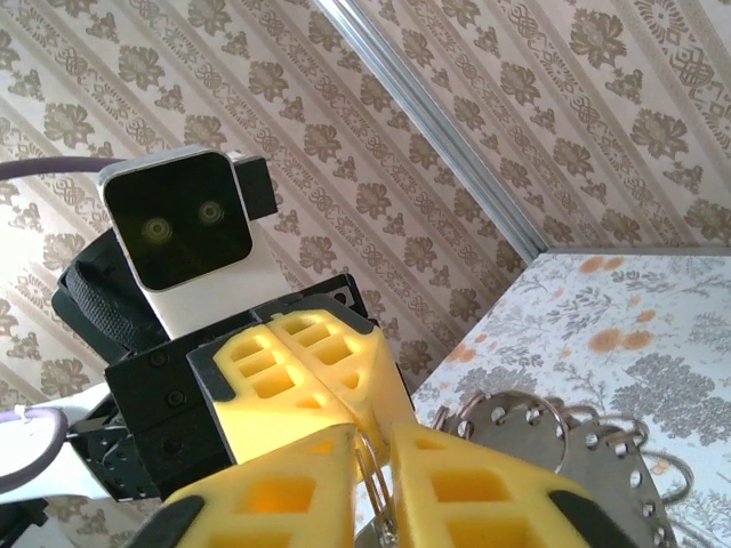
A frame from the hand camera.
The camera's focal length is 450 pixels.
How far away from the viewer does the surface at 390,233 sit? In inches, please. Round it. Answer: approximately 33 in
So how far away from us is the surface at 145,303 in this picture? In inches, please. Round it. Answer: approximately 9 in
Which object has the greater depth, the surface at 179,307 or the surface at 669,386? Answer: the surface at 669,386
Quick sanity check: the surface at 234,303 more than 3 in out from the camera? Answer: yes
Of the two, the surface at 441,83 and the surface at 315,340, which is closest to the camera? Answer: the surface at 315,340
